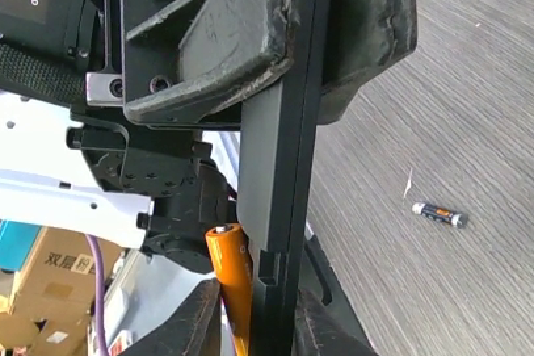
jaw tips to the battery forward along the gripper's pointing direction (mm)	152
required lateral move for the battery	right
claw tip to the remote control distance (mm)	53
